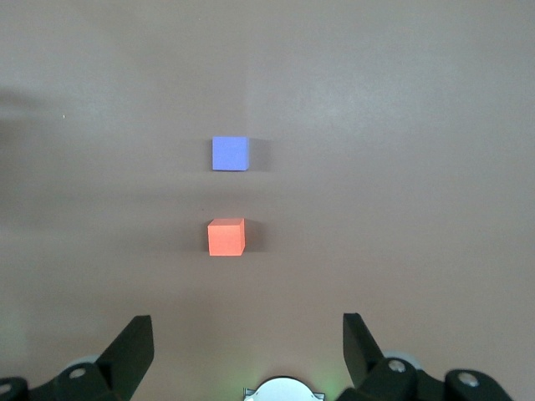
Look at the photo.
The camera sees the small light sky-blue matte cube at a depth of 23.0 in.
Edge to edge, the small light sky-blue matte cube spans 2.6 in.
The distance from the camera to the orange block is 24.2 in.
